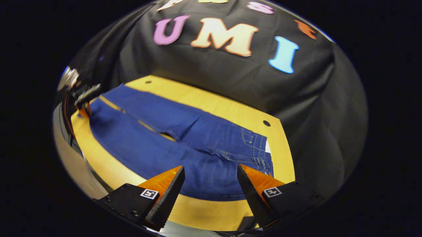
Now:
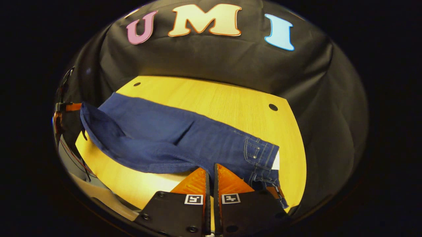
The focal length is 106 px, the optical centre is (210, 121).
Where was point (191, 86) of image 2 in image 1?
[199, 91]
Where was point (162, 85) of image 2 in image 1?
[174, 86]
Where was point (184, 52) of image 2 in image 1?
[200, 63]
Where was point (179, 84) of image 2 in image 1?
[189, 88]
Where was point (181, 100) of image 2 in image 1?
[191, 98]
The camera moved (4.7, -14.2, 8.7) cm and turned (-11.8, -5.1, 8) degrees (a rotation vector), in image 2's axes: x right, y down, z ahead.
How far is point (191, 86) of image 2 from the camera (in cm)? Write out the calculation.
In image 1: (199, 91)
Lens distortion: too large to triangulate
Depth ≈ 56.5 cm
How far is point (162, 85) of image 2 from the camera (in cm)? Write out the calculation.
In image 1: (174, 86)
Lens distortion: too large to triangulate
Depth ≈ 55.8 cm
